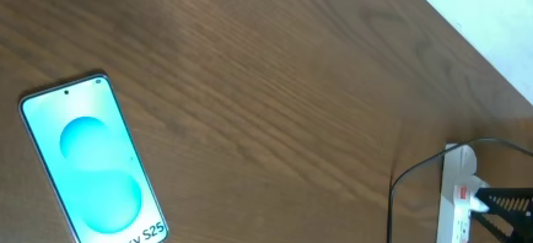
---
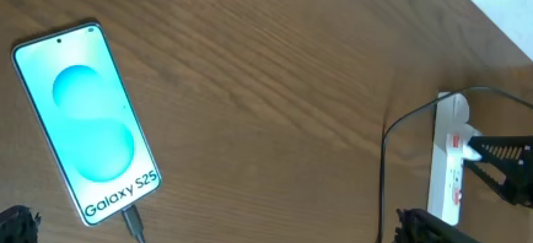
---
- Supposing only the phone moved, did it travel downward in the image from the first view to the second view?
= no
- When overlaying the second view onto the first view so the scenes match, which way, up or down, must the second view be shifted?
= down
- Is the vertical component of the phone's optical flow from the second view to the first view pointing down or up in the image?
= down
